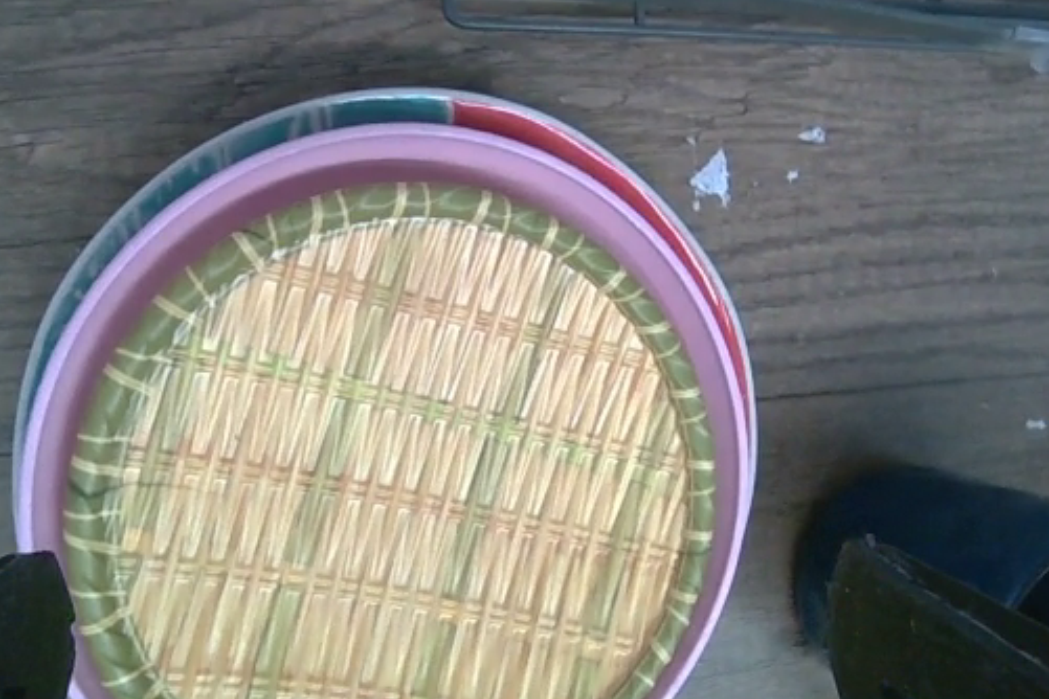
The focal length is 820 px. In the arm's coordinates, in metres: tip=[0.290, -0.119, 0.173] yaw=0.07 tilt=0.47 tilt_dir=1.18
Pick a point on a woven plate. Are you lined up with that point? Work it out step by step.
Woven plate: at (394, 501)
Spot straight below the gripper: (341, 416)
Gap right in the picture ~ 0.014 m
Gap up in the picture ~ -0.025 m
Picture right, in the arm's axes = (cos(yaw), sin(yaw)) = (cos(0.07), sin(0.07)) = (0.998, 0.070)
Picture up, in the arm's axes = (-sin(yaw), cos(yaw)) = (-0.070, 0.998)
Move = gap right * picture right + gap up * picture up = 0.014 * (0.998, 0.070) + (-0.025) * (-0.070, 0.998) = (0.016, -0.024) m
New position = tip + move = (0.290, -0.119) + (0.016, -0.024) = (0.306, -0.143) m
Distance to move = sqrt(0.016**2 + (-0.024)**2) = 0.029 m
Lined up (within 0.02 m)? 0.029 >= 0.02, so no
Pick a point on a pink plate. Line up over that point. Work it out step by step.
Pink plate: at (719, 417)
Spot straight below the gripper: (341, 416)
Gap right in the picture ~ 0.110 m
Gap up in the picture ~ -0.004 m
Picture right, in the arm's axes = (cos(yaw), sin(yaw)) = (cos(0.07), sin(0.07)) = (0.998, 0.070)
Picture up, in the arm's axes = (-sin(yaw), cos(yaw)) = (-0.070, 0.998)
Move = gap right * picture right + gap up * picture up = 0.110 * (0.998, 0.070) + (-0.004) * (-0.070, 0.998) = (0.110, 0.004) m
New position = tip + move = (0.290, -0.119) + (0.110, 0.004) = (0.400, -0.115) m
Distance to move = sqrt(0.110**2 + 0.004**2) = 0.110 m
Lined up to begin with (within 0.02 m)? 0.110 >= 0.02, so no
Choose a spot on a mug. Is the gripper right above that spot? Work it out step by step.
Mug: at (970, 532)
Spot straight below the gripper: (341, 416)
Gap right in the picture ~ 0.184 m
Gap up in the picture ~ -0.039 m
Picture right, in the arm's axes = (cos(yaw), sin(yaw)) = (cos(0.07), sin(0.07)) = (0.998, 0.070)
Picture up, in the arm's axes = (-sin(yaw), cos(yaw)) = (-0.070, 0.998)
Move = gap right * picture right + gap up * picture up = 0.184 * (0.998, 0.070) + (-0.039) * (-0.070, 0.998) = (0.186, -0.026) m
New position = tip + move = (0.290, -0.119) + (0.186, -0.026) = (0.476, -0.145) m
Distance to move = sqrt(0.186**2 + (-0.026)**2) = 0.188 m
Lined up (within 0.02 m)? 0.188 >= 0.02, so no
